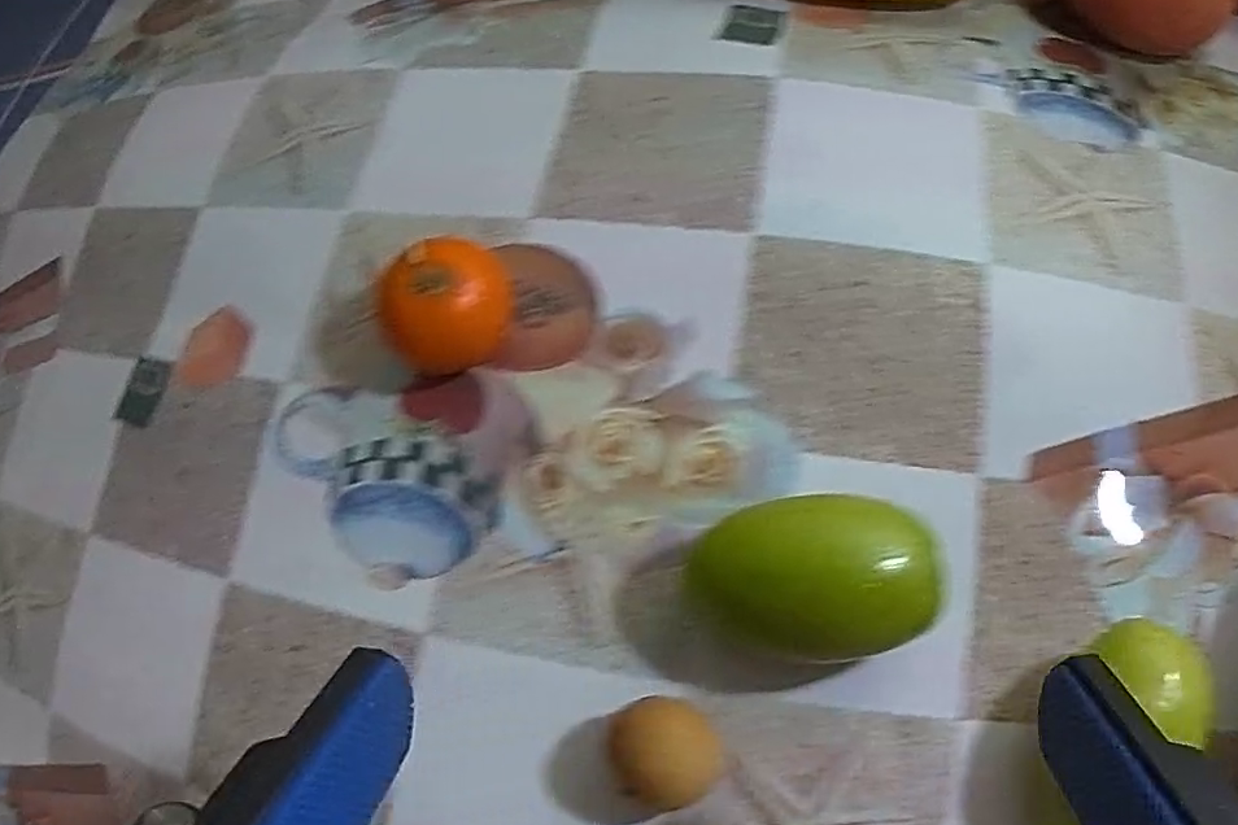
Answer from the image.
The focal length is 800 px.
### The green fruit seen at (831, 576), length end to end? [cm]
close to 5.5 cm

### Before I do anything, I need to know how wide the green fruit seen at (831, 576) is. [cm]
3.6 cm, roughly.

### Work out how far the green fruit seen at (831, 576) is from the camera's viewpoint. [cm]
Around 16.0 cm.

